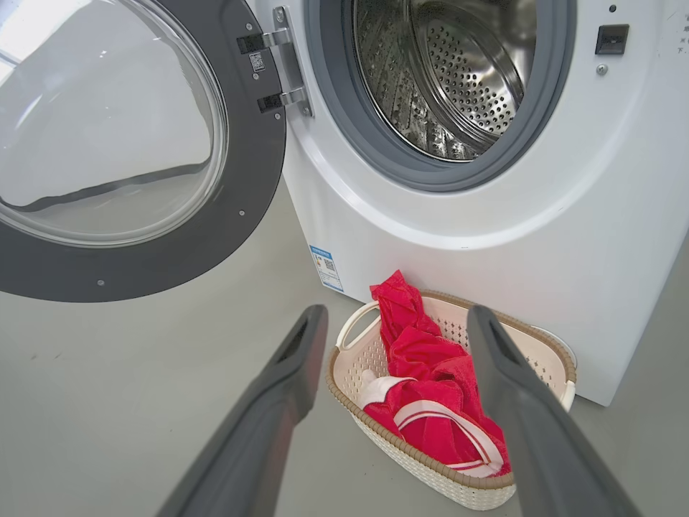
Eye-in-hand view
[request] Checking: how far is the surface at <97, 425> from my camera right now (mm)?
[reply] 708 mm
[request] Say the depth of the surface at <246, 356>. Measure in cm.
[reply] 76.0 cm
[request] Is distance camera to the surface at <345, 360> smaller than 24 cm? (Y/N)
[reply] N
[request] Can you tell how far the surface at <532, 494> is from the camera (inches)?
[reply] 2.3 in
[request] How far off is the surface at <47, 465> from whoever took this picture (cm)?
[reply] 65.9 cm
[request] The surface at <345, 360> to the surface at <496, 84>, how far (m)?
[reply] 0.615 m
